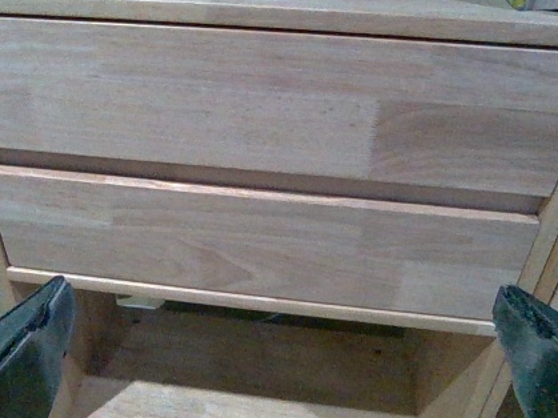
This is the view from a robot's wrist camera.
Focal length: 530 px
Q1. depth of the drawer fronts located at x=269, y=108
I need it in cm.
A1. 45.2 centimeters

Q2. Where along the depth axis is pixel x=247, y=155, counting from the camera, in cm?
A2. 48.2 centimeters

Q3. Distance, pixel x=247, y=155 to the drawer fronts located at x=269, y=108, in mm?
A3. 51 millimeters

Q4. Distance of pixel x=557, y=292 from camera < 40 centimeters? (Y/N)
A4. N

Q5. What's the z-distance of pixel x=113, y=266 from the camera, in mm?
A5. 571 millimeters

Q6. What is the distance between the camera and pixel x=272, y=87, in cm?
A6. 44.1 centimeters

